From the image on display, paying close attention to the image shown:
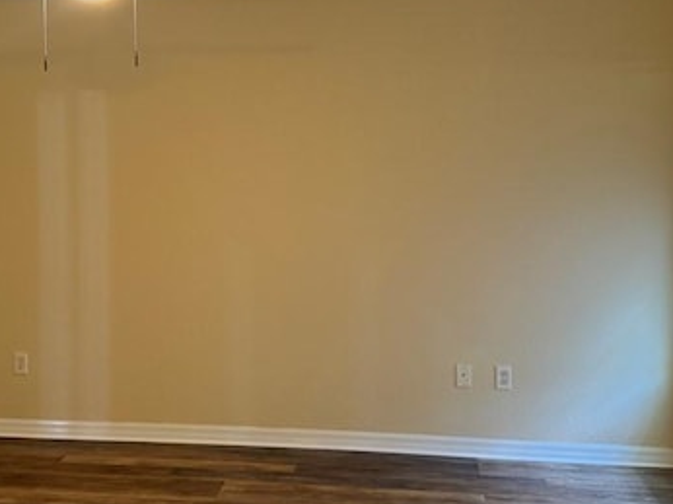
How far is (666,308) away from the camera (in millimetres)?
4271

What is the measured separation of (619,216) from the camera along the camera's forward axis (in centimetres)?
422

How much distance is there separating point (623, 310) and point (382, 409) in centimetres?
138

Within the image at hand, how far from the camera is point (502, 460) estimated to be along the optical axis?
4375 millimetres

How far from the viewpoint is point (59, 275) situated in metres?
4.47

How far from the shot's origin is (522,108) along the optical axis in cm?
419

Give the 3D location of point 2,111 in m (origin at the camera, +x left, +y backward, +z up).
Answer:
(1.92, -4.37, 0.80)

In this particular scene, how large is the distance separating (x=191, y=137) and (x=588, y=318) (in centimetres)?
234

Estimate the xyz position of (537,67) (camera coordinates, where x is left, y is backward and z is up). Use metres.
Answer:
(-1.06, -4.15, 0.98)

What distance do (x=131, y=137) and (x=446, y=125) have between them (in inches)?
68.8

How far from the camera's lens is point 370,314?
439cm

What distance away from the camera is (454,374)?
4399 mm

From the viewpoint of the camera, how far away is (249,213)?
4366 millimetres

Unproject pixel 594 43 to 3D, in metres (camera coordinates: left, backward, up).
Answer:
(-1.34, -4.10, 1.09)

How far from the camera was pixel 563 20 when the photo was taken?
4.11 m

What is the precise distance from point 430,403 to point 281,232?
4.03 feet

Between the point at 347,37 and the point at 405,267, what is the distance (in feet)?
4.22

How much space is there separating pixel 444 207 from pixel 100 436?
2.34 meters
